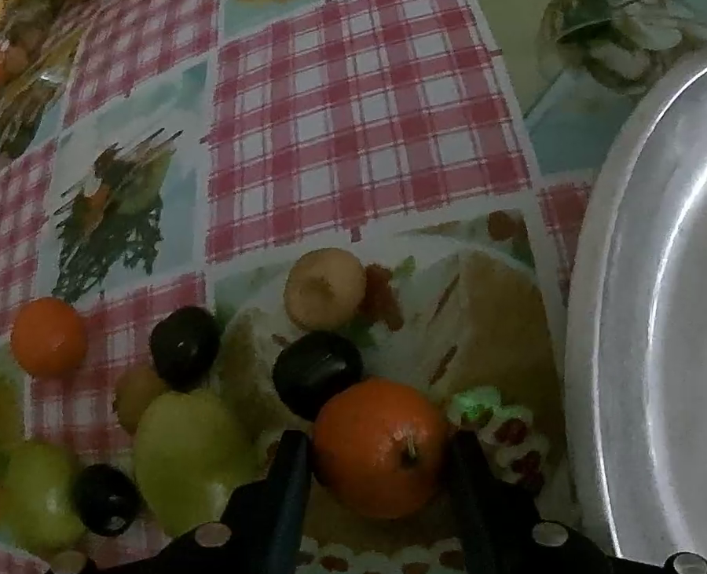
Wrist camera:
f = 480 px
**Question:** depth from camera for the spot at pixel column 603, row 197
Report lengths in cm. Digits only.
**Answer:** 11.0

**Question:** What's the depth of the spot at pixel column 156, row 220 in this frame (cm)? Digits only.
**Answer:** 20.3

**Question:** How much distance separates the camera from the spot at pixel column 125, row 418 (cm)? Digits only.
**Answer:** 15.5

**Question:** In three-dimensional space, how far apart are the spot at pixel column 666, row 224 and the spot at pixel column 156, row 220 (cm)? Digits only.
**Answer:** 20.0

